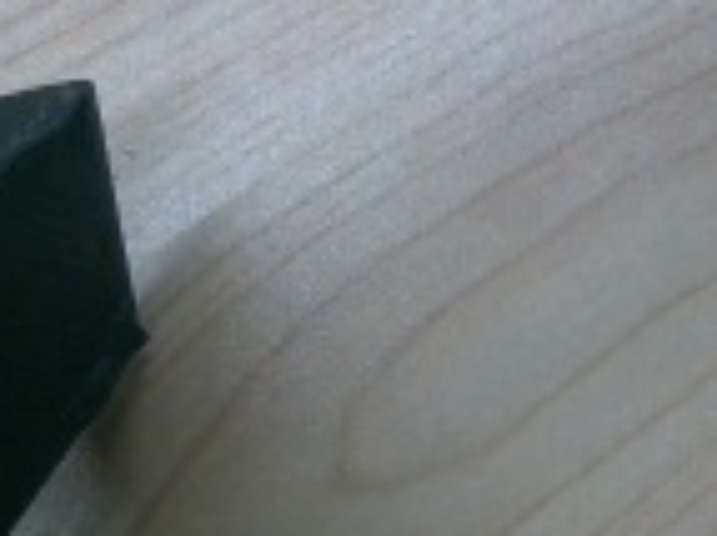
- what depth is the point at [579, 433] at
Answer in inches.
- Approximately 3.7 in.
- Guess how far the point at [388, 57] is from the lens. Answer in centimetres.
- Approximately 10.7 cm.
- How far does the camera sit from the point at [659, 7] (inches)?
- Approximately 4.1 in.
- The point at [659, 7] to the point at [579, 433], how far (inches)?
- Approximately 1.7 in.
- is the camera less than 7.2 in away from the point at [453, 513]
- Yes.
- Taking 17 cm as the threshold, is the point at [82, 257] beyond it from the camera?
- No.
